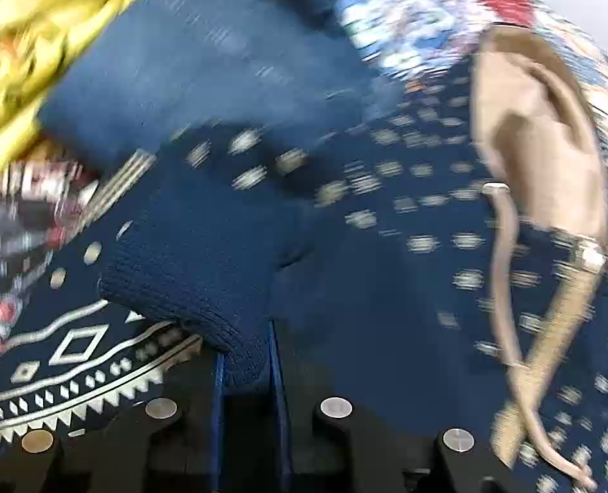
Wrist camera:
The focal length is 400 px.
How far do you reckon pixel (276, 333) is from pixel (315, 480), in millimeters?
48

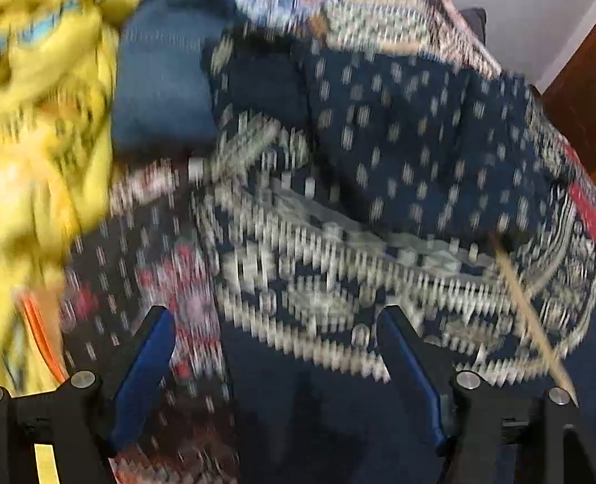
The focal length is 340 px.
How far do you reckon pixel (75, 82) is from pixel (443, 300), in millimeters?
356

